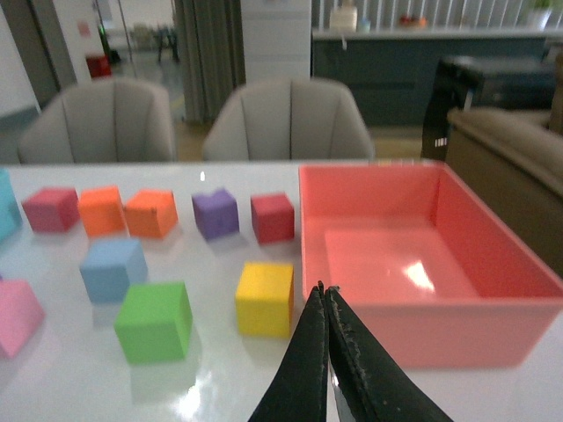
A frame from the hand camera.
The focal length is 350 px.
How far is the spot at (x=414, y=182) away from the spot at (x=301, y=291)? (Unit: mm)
About 284 mm.

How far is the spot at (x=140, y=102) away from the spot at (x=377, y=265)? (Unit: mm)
About 890 mm.

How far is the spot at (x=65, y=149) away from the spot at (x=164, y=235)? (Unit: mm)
About 721 mm.

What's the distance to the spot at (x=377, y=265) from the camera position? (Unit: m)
About 0.518 m.

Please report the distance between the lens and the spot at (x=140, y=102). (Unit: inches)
About 41.7 in.

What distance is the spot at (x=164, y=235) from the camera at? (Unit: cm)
About 59.0 cm.

